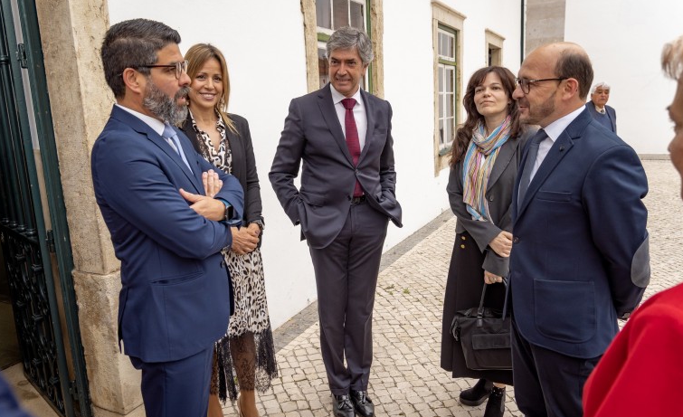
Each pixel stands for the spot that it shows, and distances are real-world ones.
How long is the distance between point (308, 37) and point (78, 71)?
2597 millimetres

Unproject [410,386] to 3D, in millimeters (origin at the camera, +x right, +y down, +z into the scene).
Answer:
(455, 1180, 3391)

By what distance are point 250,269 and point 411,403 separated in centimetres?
134

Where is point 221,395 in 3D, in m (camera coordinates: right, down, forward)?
(-0.68, 1.05, 2.88)

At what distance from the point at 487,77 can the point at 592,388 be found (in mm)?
2314

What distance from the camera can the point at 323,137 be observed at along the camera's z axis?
3012 mm

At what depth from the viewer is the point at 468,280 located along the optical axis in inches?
114

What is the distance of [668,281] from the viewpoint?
17.4ft

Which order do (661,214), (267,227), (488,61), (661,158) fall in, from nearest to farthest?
1. (267,227)
2. (661,214)
3. (488,61)
4. (661,158)

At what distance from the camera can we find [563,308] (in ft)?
6.27

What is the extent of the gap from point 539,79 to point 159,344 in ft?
5.86

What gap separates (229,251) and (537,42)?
16.6 metres

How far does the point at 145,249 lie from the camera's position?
1.82 m

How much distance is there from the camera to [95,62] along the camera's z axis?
2490 mm

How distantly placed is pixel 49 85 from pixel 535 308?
247cm

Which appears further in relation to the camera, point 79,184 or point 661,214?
point 661,214

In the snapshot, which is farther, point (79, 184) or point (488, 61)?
point (488, 61)

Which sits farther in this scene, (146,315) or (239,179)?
(239,179)

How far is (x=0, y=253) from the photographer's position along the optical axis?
16.1 ft

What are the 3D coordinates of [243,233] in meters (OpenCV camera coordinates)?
(-0.50, 0.13, 2.63)

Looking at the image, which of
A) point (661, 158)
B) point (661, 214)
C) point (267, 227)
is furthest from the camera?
point (661, 158)

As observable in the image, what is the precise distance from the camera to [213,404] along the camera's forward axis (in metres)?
2.77

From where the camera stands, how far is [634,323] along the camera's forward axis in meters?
0.82
